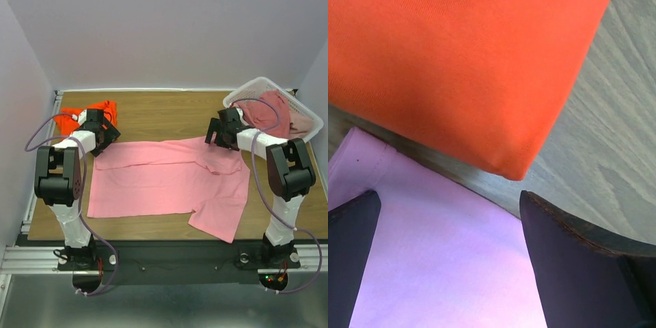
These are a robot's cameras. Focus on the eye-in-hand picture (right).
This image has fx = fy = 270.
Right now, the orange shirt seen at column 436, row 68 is 69 millimeters from the gripper tips.
